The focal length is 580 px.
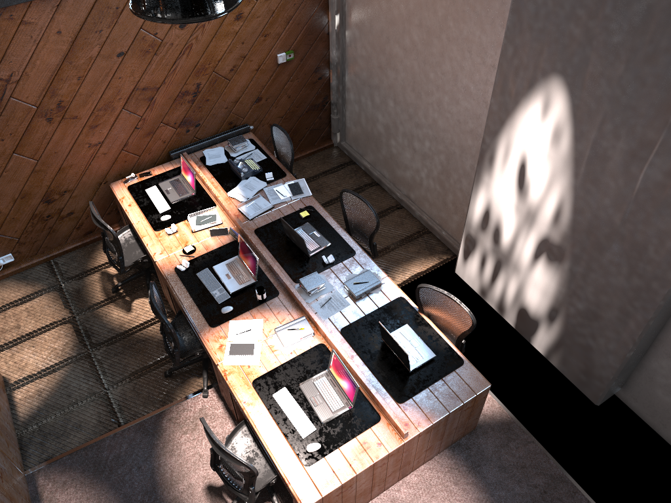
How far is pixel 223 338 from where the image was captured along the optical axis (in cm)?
492

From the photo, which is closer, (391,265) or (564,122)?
(564,122)

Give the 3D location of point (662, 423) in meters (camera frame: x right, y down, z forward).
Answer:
(2.81, 1.48, 5.00)

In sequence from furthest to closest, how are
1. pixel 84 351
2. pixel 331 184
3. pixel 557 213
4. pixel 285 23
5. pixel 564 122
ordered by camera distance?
1. pixel 331 184
2. pixel 285 23
3. pixel 84 351
4. pixel 557 213
5. pixel 564 122

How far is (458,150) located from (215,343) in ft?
9.93

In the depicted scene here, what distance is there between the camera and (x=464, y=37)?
511 centimetres

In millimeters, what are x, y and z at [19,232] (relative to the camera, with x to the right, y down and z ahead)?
(-3374, -207, 6214)

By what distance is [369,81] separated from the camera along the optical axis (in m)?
6.73

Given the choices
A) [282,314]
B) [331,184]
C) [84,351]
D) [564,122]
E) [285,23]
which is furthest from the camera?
[331,184]

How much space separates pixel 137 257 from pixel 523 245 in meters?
3.77

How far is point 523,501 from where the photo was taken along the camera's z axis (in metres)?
4.69

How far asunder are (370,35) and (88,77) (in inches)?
115

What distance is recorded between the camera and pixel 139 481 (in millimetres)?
4833

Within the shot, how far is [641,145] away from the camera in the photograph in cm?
370

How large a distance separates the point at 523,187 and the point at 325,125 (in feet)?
11.7

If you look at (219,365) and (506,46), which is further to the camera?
(219,365)

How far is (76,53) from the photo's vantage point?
5411mm

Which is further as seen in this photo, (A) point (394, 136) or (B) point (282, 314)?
(A) point (394, 136)

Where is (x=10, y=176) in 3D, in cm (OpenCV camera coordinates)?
(-323, -75, 578)

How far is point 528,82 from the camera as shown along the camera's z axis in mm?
4273

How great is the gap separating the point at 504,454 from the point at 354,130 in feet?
14.2

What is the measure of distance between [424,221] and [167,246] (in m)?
2.94

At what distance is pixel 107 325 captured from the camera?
234 inches
